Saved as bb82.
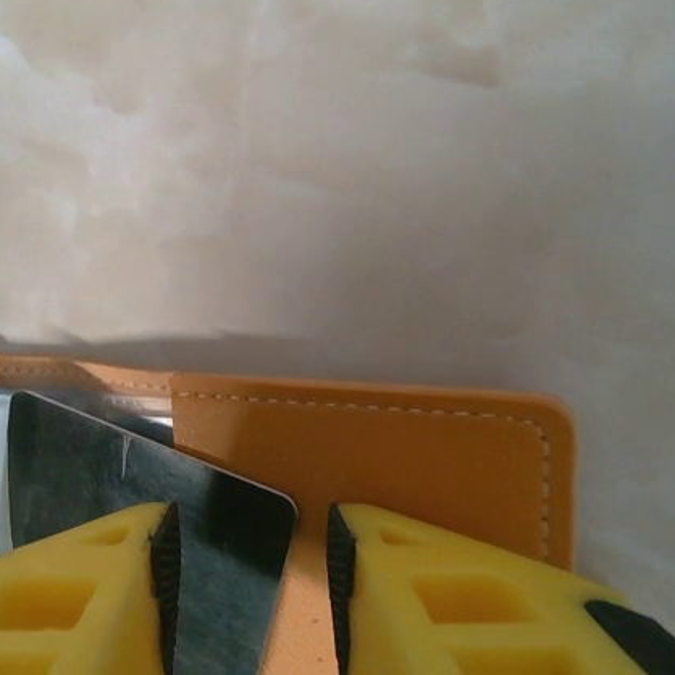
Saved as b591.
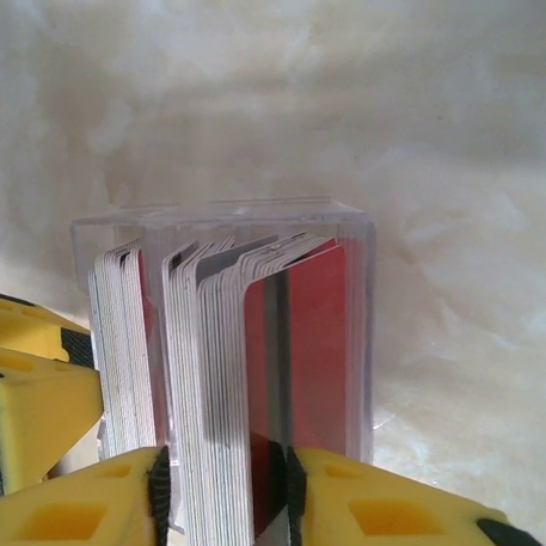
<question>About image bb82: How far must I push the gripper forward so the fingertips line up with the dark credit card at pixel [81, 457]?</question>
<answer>0.02 meters</answer>
